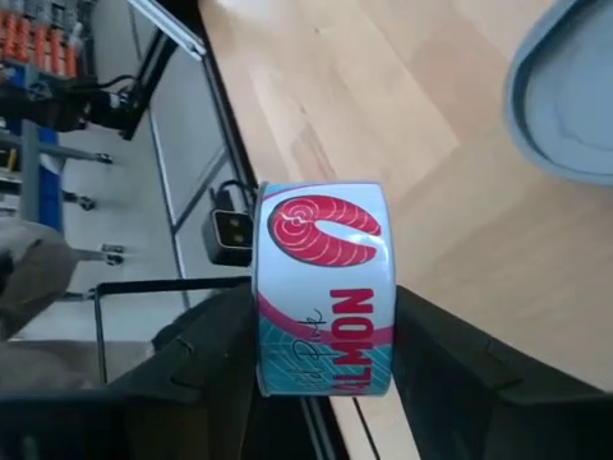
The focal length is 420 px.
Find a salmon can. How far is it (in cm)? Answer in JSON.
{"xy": [325, 293], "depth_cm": 9.2}
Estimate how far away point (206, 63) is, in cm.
57.5
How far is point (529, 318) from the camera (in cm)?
17.4
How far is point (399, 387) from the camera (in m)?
0.096
